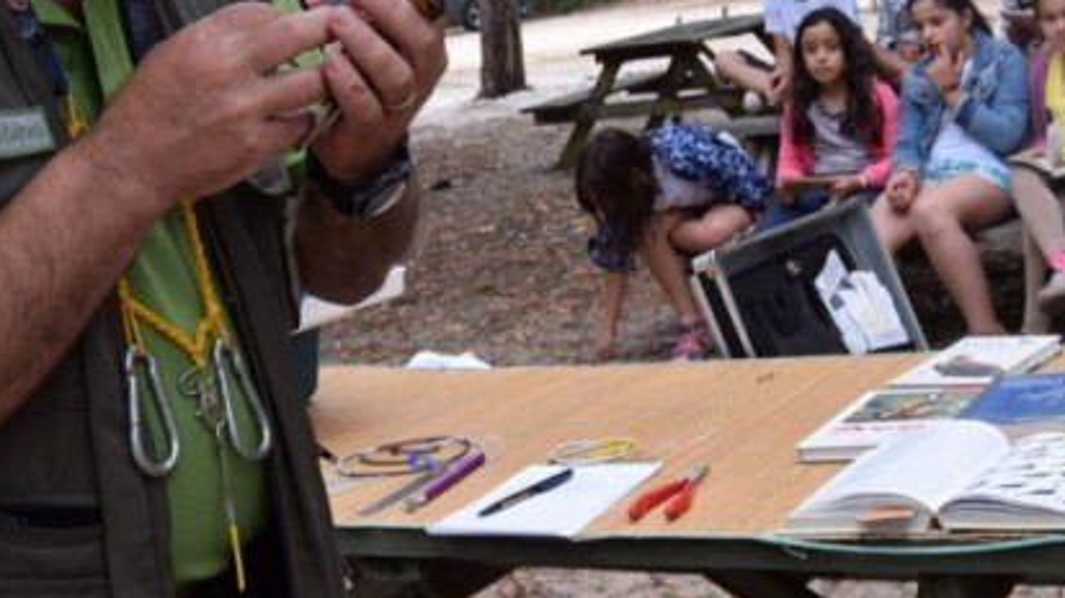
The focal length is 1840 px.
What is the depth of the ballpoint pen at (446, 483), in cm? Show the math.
Edge pixels: (405, 508), (485, 451)
Actual span parallel to the image plane ≈ 16.0 cm
Span in pixels = √((485 − 405)² + (508 − 451)²) = 98 px
Distance from the camera = focal length × actual span ÷ span in pixels = 1840 × 16.0 ÷ 98 = 300.4 cm
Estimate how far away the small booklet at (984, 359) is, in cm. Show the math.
Edge pixels: (888, 383), (1060, 339)
Actual span parallel to the image plane ≈ 30.8 cm
Span in pixels = √((1060 − 888)² + (383 − 339)²) = 178 px
Distance from the camera = focal length × actual span ÷ span in pixels = 1840 × 30.8 ÷ 178 = 318.4 cm
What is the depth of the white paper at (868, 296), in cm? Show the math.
Edge pixels: (832, 250), (884, 351)
Actual span parallel to the image plane ≈ 33.6 cm
Span in pixels = √((884 − 832)² + (351 − 250)²) = 114 px
Distance from the camera = focal length × actual span ÷ span in pixels = 1840 × 33.6 ÷ 114 = 542.3 cm
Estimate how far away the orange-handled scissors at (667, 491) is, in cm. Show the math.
Edge pixels: (625, 511), (707, 472)
Actual span parallel to the image plane ≈ 13.3 cm
Span in pixels = √((707 − 625)² + (511 − 472)²) = 91 px
Distance from the camera = focal length × actual span ÷ span in pixels = 1840 × 13.3 ÷ 91 = 268.9 cm
